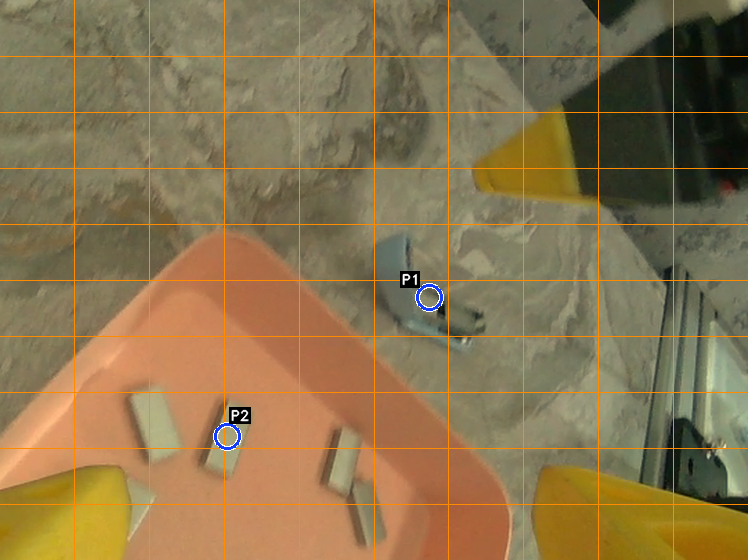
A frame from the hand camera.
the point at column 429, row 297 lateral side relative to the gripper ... Right.
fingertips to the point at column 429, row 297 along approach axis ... 20.2 cm.
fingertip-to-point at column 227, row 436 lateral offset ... 4.0 cm left.
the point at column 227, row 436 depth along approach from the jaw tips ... 9.8 cm.
